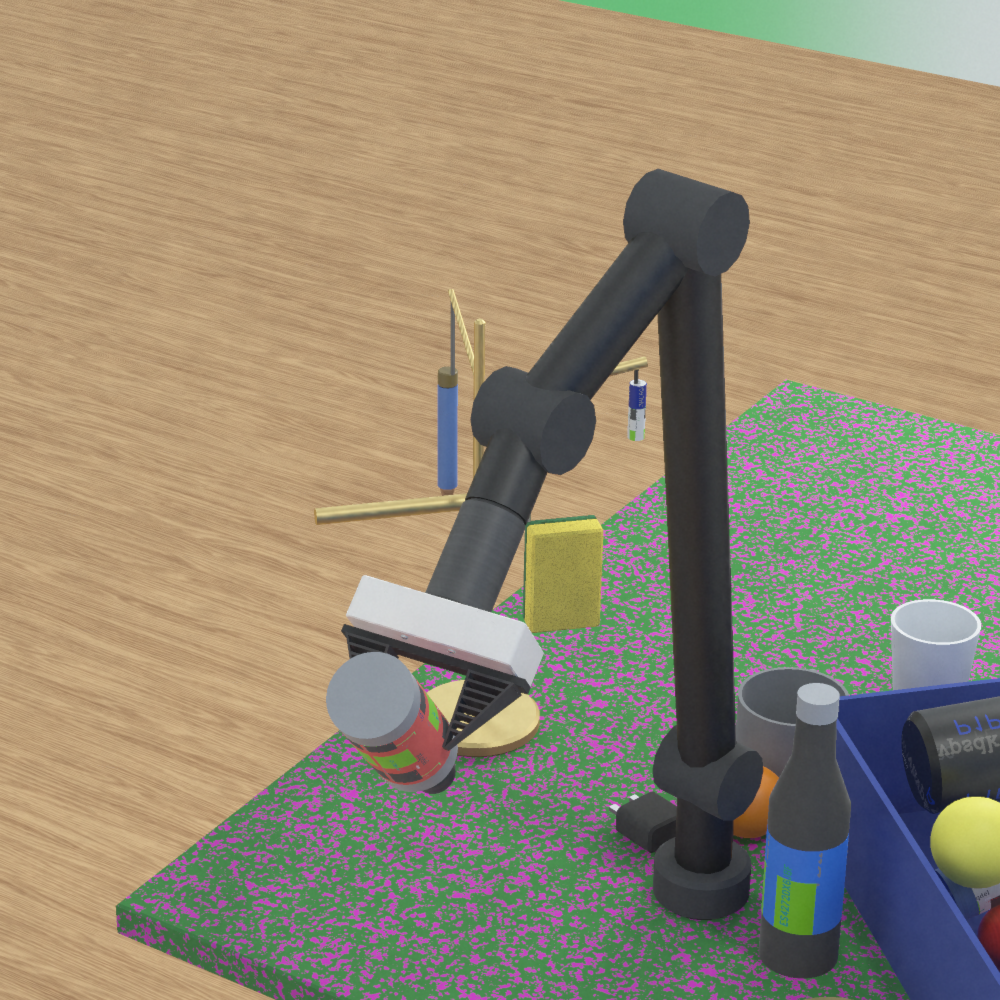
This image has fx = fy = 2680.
the marker located at [447, 430] distance from viewpoint = 228 centimeters
the sponge located at [562, 573] distance from lens = 204 centimeters
the plug located at [646, 820] depth value = 214 centimeters
the battery located at [637, 410] to the point at [530, 567] straight line = 23 centimeters
the point at [643, 39] vs the point at [526, 556] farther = The point at [643, 39]
the battery located at [637, 410] camera distance = 220 centimeters
the marker located at [447, 430] distance from the plug located at [646, 820] = 38 centimeters
distance from camera to the point at [530, 567] = 204 centimeters
